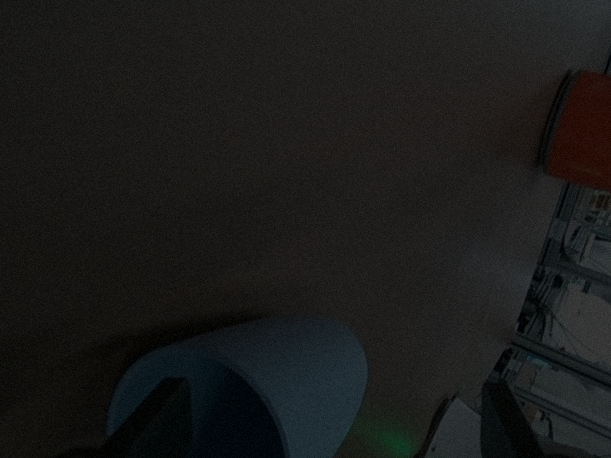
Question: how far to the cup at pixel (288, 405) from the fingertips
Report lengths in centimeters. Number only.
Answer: 2.6

